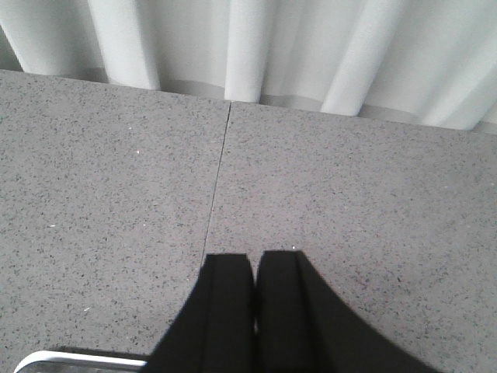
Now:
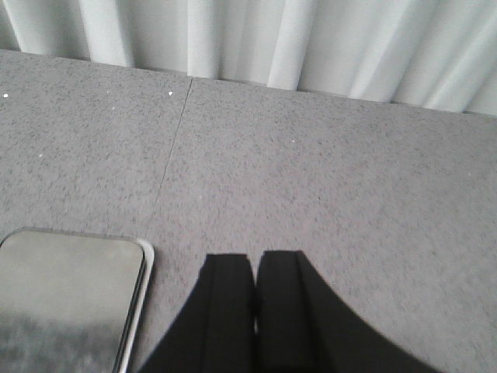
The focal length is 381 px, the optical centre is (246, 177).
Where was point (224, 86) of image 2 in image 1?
[270, 114]
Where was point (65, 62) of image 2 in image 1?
[77, 86]
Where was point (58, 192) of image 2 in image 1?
[77, 280]
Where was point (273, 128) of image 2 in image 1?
[334, 174]
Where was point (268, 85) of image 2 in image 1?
[323, 109]
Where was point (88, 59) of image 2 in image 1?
[103, 81]
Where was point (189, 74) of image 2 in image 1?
[226, 98]
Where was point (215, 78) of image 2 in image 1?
[258, 103]
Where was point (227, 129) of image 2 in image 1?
[278, 177]
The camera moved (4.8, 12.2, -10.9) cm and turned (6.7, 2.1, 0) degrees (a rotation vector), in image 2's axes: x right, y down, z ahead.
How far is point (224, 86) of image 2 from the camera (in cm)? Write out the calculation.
Same point in image 1: (270, 114)
Lens distortion: small
Without the rotation = (270, 114) rotated by (-6.7, -2.1, 0) degrees = (256, 159)
Disparity in y = 159 − 86 = 73 px
Pixels from centre = 159 − 177 = -18 px
Depth = (focal length × move down − pixels from centre × move ahead) / disparity = (381 × 12.2 − (-18) × (-10.9)) / 73 = (4648.2 − 196.2) / 73 = 4452 / 73 = 61.0 cm
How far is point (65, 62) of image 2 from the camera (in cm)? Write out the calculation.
Same point in image 1: (77, 86)
Lens distortion: small
Without the rotation = (77, 86) rotated by (-6.7, -2.1, 0) degrees = (64, 131)
Disparity in y = 131 − 62 = 69 px
Pixels from centre = 131 − 177 = -46 px
Depth = (focal length × move down − pixels from centre × move ahead) / disparity = (381 × 12.2 − (-46) × (-10.9)) / 69 = (4648.2 − 501.4) / 69 = 4146.8 / 69 = 60.1 cm
